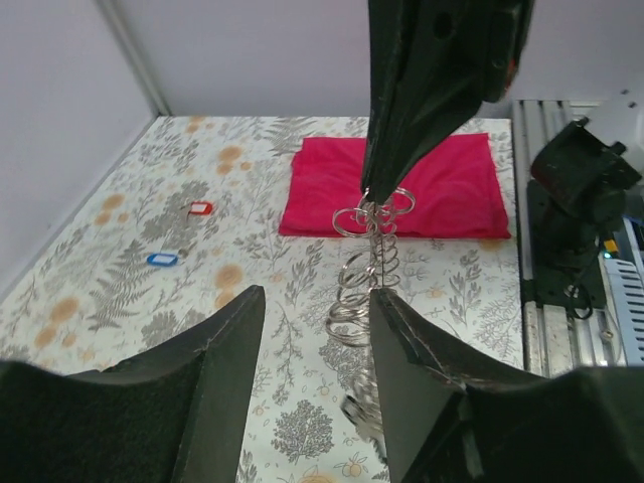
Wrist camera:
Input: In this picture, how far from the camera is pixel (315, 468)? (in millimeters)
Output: about 371 millimeters
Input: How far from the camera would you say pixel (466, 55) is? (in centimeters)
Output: about 18.2 centimeters
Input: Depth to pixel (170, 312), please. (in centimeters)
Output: about 51.3 centimeters
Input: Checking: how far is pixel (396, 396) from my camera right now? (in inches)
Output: about 4.0 inches
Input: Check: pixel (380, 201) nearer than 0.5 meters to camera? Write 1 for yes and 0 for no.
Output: 1
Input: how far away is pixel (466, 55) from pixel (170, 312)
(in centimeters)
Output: about 46.1 centimeters
